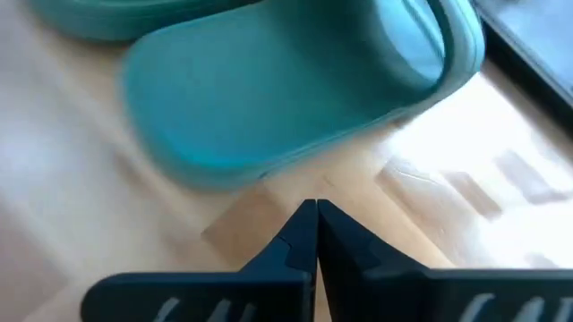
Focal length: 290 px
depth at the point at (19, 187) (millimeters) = 117
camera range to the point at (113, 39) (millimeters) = 148
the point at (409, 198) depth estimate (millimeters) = 178
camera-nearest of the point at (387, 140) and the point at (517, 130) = point at (387, 140)
